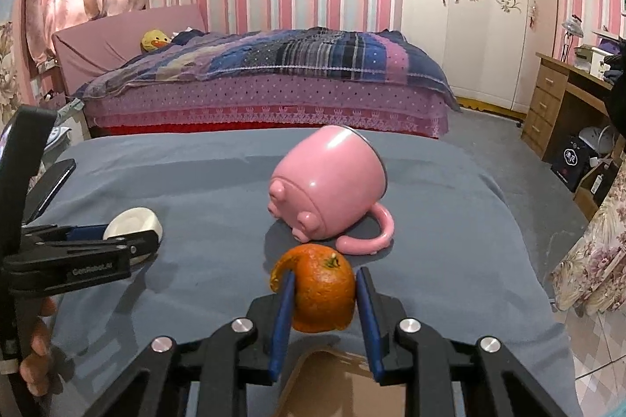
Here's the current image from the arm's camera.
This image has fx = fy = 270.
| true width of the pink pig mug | 9.0 centimeters. |
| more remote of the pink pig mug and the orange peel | The pink pig mug. |
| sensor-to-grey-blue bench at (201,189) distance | 25.9 centimeters. |
